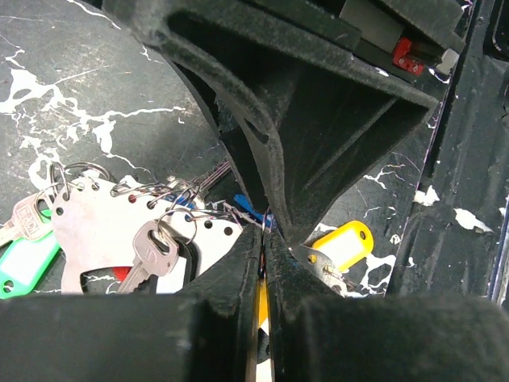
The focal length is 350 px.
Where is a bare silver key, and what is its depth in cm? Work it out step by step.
Pixel: (154, 261)
Edge pixels: (135, 256), (172, 268)
Apparent size = √((172 − 135)² + (268 − 256)²) = 39 px
Real size ≈ 1.8 cm
Depth = focal length × real size ÷ apparent size = 350 × 1.8 ÷ 39 = 16.2 cm
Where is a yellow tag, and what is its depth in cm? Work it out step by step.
Pixel: (346, 245)
Edge pixels: (335, 230), (356, 262)
Apparent size = √((356 − 335)² + (262 − 230)²) = 38 px
Real size ≈ 2.3 cm
Depth = focal length × real size ÷ apparent size = 350 × 2.3 ÷ 38 = 21.2 cm
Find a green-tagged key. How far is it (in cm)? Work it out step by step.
Pixel: (18, 270)
Edge pixels: (0, 298), (39, 240)
Apparent size = √((39 − 0)² + (298 − 240)²) = 70 px
Real size ≈ 3.3 cm
Depth = focal length × real size ÷ apparent size = 350 × 3.3 ÷ 70 = 16.5 cm
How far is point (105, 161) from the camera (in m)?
0.194
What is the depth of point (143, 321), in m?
0.032
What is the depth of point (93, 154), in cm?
19.4
